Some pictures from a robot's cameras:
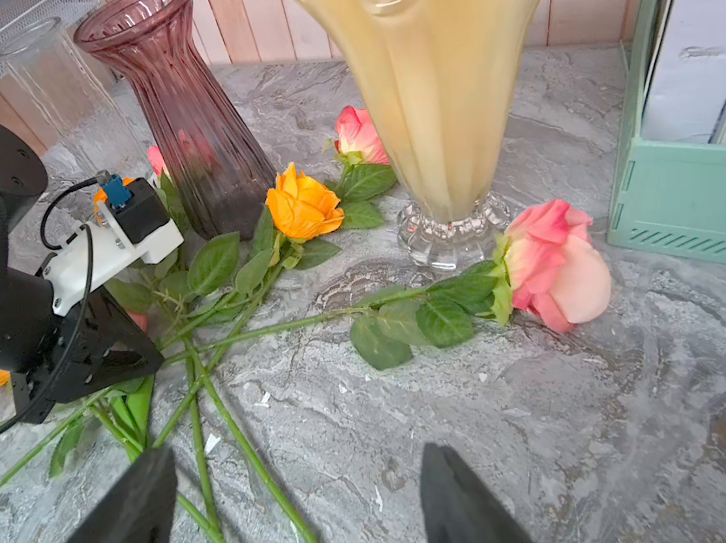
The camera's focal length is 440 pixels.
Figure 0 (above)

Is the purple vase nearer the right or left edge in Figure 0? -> left
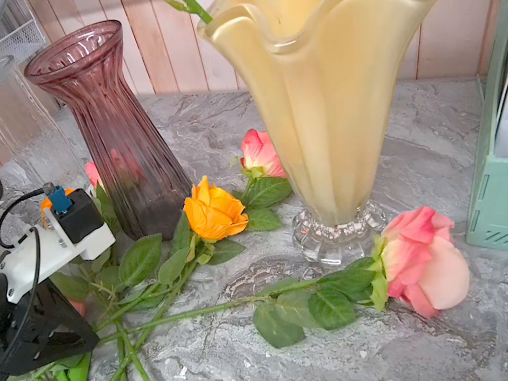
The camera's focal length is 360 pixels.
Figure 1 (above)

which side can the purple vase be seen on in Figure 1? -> left
